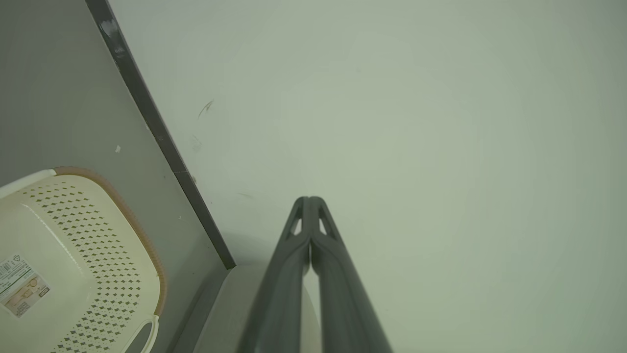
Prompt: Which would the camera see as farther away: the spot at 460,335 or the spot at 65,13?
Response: The spot at 460,335

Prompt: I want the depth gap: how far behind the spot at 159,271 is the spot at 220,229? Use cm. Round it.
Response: 36 centimeters

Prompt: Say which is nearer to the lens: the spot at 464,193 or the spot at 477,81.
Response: The spot at 477,81

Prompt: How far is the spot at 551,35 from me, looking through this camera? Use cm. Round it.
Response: 39 centimeters

